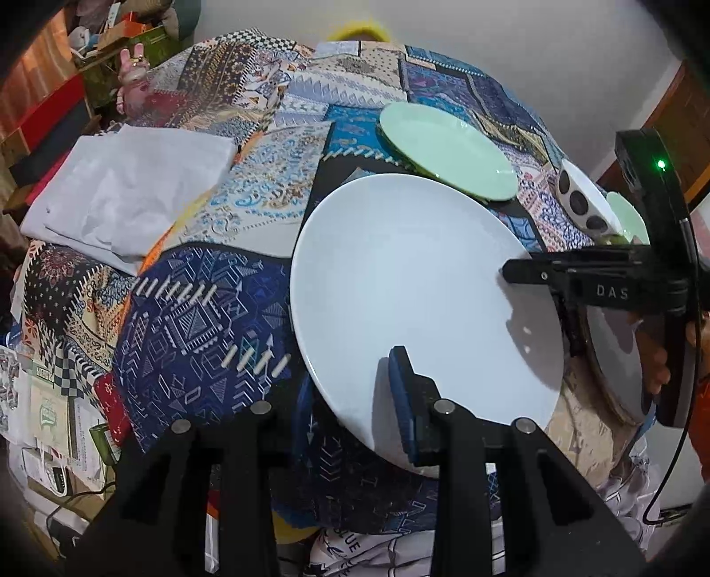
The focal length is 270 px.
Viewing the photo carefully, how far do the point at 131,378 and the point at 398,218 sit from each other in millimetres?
199

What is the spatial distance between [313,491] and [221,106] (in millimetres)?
748

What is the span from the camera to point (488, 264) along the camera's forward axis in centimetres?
18.0

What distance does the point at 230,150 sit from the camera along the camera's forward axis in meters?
0.377

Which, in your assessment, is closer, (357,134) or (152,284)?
(152,284)

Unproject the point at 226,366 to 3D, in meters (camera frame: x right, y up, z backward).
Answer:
(-0.068, -0.042, -0.128)

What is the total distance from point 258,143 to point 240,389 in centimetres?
33.6

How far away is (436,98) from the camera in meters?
0.370

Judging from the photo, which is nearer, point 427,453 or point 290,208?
point 427,453

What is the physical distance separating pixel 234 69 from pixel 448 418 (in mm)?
828

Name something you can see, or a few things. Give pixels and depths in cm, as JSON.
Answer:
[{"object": "dotted bowl", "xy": [581, 200], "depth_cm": 24.4}, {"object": "white plate", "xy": [413, 284], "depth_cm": 15.3}, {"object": "green plate", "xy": [448, 149], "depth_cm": 28.6}]

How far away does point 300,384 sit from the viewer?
0.304 feet

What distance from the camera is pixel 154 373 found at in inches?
4.83

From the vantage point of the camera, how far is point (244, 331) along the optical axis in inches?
5.41

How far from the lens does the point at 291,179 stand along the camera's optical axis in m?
0.238

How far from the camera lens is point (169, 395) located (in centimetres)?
11.9

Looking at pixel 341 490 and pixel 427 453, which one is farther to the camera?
pixel 341 490

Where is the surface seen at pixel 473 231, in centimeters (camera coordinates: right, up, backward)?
(8.6, 4.1, -18.5)
